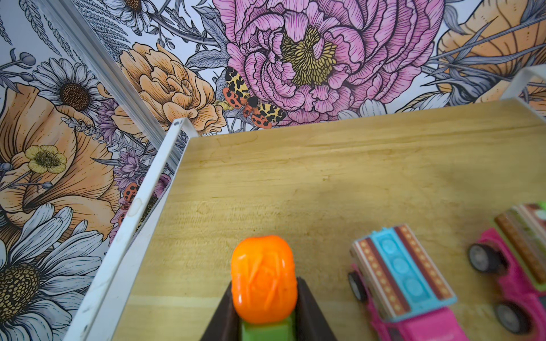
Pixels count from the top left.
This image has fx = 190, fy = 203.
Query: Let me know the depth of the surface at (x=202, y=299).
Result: 113 mm
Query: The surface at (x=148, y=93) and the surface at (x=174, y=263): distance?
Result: 549 mm
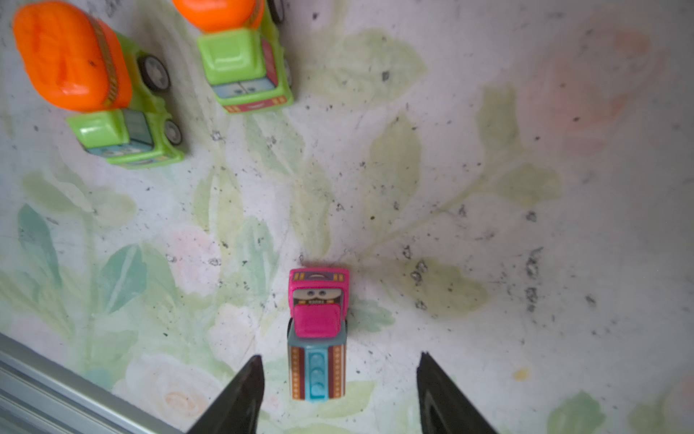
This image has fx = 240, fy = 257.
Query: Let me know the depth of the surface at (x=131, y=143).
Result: 93 mm
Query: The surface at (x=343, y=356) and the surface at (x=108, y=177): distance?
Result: 146 mm
